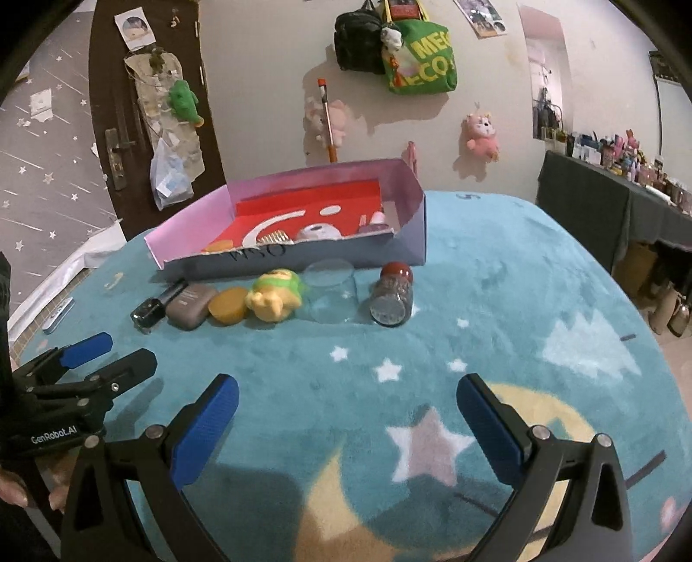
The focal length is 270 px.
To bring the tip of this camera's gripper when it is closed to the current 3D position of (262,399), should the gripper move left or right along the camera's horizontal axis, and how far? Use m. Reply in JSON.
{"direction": "left", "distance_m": 0.051}

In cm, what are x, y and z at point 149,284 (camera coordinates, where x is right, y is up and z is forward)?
(-27.5, 2.2, 29.7)

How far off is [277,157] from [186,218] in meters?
1.141

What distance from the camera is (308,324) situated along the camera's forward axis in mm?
195

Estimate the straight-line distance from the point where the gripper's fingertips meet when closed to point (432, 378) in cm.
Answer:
5.1

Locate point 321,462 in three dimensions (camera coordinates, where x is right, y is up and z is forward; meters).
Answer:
(-0.012, -0.079, 0.112)

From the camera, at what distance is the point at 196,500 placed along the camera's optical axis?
9.3 centimetres

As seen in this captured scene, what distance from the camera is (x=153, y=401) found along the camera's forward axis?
14.6 cm

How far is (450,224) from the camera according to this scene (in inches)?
11.95

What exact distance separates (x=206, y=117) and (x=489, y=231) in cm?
152.2

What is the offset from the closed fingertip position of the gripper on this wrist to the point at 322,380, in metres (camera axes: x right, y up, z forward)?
(-0.015, -0.011, 0.024)

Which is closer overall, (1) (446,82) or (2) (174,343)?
(2) (174,343)

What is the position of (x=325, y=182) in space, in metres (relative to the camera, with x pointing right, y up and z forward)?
(-0.034, 0.189, 0.395)

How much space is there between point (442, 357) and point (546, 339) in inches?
3.19

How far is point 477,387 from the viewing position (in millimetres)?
92

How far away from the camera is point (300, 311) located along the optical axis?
0.681 feet

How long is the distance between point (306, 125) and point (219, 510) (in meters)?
1.434

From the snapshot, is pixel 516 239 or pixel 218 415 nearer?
pixel 218 415

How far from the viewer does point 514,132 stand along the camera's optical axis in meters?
0.953

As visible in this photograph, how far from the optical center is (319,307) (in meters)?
0.188

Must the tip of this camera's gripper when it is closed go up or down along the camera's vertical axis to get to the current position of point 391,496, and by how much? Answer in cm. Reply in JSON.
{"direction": "down", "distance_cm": 5.1}

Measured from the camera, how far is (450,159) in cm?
113.0

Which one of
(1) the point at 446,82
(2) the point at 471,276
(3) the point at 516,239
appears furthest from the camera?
(1) the point at 446,82

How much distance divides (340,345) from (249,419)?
7.5 centimetres

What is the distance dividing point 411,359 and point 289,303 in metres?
0.093

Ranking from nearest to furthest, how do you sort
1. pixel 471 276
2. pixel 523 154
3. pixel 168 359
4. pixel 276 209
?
pixel 168 359 < pixel 471 276 < pixel 276 209 < pixel 523 154

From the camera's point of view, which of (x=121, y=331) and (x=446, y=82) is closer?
(x=121, y=331)
